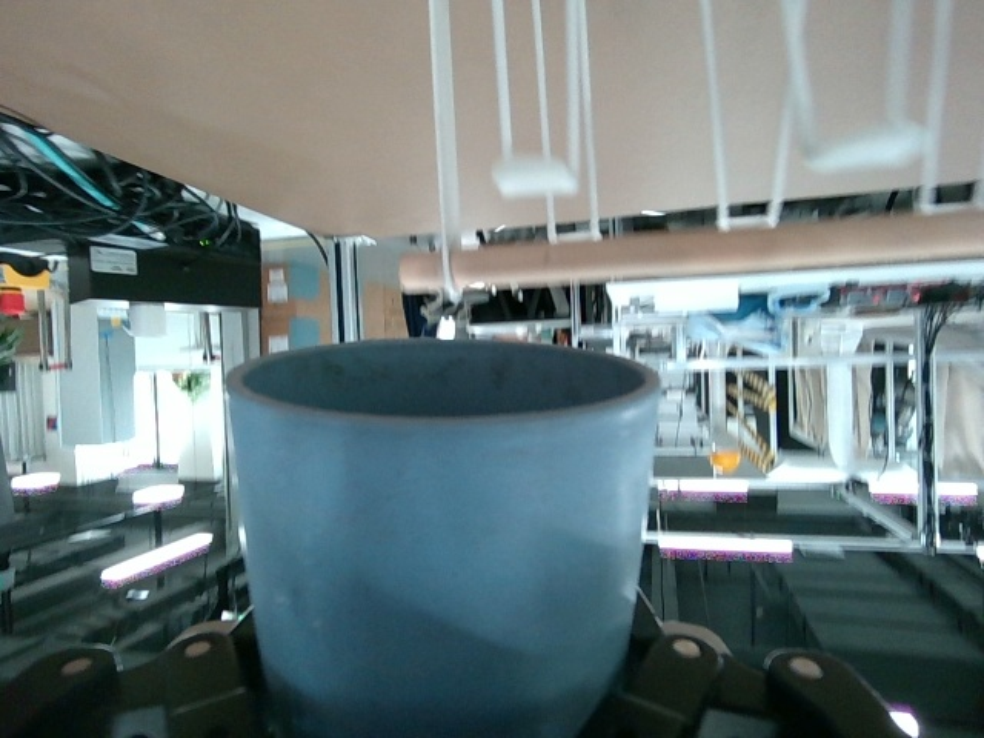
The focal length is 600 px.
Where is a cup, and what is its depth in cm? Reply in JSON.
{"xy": [438, 525], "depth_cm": 7.9}
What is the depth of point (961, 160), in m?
0.652
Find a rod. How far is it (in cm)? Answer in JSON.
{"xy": [692, 254], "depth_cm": 18.2}
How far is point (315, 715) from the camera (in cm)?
8.9
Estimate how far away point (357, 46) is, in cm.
38.0
